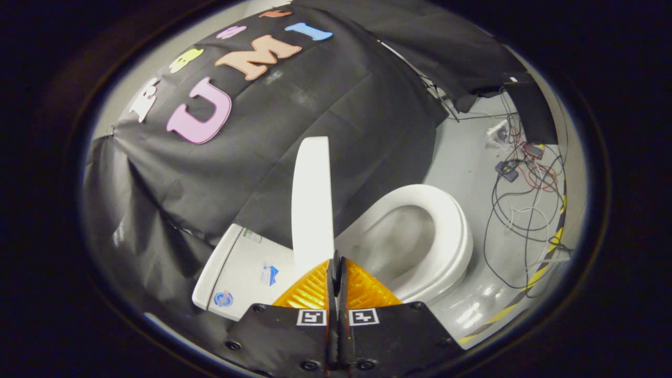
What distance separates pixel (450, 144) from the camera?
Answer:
84.6 cm, roughly.
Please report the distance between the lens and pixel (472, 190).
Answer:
Depth: 58.4 cm.
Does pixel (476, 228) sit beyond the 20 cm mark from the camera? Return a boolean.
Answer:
True
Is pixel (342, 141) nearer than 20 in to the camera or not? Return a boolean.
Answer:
False
